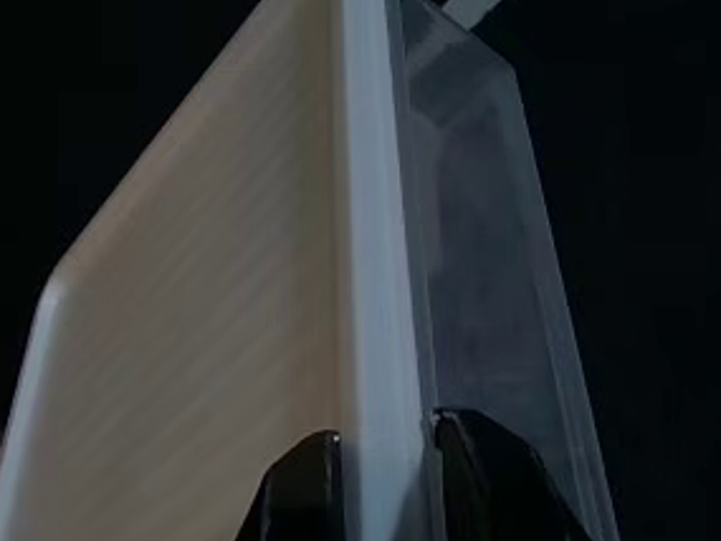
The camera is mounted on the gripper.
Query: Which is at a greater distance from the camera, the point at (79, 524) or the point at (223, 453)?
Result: the point at (79, 524)
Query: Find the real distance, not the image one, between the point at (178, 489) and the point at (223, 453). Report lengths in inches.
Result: about 0.7 inches
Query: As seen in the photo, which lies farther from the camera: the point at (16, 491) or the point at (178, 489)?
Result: the point at (16, 491)
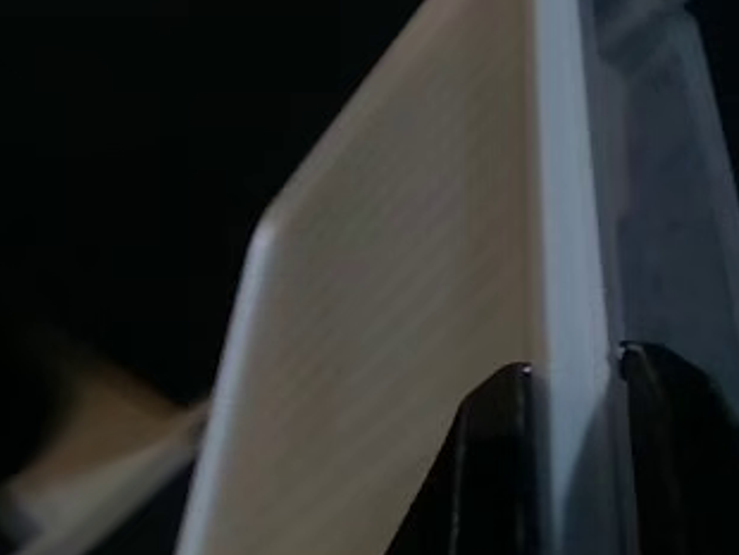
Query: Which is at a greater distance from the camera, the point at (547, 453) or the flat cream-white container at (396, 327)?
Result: the flat cream-white container at (396, 327)
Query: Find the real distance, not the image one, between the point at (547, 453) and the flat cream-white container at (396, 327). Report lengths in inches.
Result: about 3.9 inches
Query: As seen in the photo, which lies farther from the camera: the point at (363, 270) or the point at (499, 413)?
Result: the point at (363, 270)
